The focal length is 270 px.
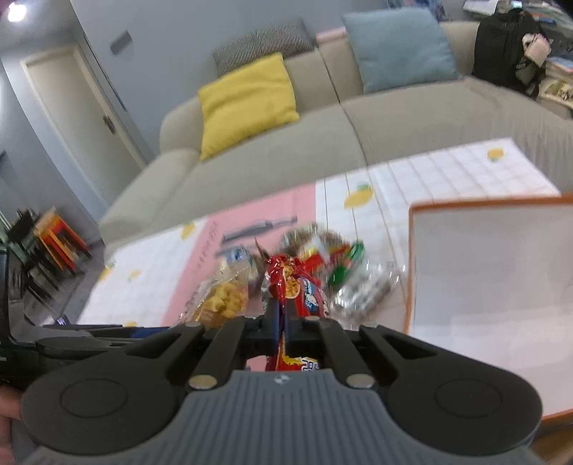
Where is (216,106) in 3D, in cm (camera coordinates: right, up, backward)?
(-28.7, 58.0, -102.8)

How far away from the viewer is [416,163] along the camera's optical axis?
1.607ft

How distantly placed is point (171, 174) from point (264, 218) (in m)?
0.726

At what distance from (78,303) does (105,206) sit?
96.1cm

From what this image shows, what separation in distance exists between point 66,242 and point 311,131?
2.562 metres

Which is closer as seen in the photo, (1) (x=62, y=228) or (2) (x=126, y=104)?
(2) (x=126, y=104)

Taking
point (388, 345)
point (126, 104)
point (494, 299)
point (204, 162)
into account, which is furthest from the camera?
point (126, 104)

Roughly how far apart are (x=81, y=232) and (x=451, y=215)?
2.886m

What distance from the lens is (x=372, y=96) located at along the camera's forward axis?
87.2 centimetres

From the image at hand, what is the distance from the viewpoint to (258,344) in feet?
0.294

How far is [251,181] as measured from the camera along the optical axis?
0.710 meters

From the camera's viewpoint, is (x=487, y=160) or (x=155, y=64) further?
(x=155, y=64)

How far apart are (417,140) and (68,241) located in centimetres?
288.8

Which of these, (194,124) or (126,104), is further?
(126,104)

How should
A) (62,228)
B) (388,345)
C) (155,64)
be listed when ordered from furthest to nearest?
(62,228)
(155,64)
(388,345)

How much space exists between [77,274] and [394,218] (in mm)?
2741

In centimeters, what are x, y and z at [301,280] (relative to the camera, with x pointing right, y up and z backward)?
(1.0, -2.1, -14.5)

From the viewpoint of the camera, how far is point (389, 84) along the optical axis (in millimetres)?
859

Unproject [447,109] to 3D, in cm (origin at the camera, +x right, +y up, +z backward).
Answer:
(46.5, 37.6, -58.9)

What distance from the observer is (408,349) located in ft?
0.235

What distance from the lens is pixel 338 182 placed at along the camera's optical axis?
21.57 inches

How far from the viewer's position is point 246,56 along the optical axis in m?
1.040

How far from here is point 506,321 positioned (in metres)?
0.210
